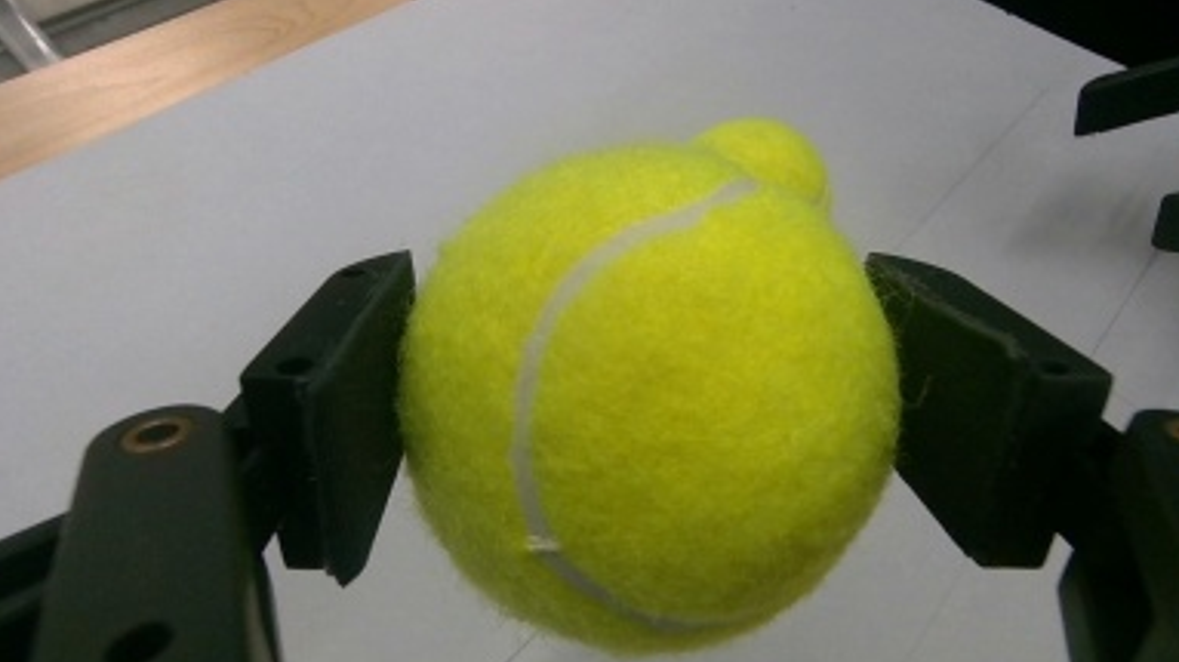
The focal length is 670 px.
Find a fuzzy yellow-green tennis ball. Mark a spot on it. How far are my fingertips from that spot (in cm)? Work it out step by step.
Where the fingertips would meet: pixel (623, 328), depth ≈ 10.8 cm
Fuzzy yellow-green tennis ball: pixel (651, 380), depth ≈ 7.6 cm
Ahead = object depth - fingertip depth = 7.6 - 10.8 = -3.2 cm
Right of the fingertips ≈ 0.2 cm
Down from the fingertips ≈ 0.7 cm
Straight-line distance = √(ahead² + right² + down²) = √((-3.2)² + 0.2² + 0.7²) = 3.3 cm
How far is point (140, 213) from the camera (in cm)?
28.5
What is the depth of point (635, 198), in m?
0.084
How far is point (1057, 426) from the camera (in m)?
0.077
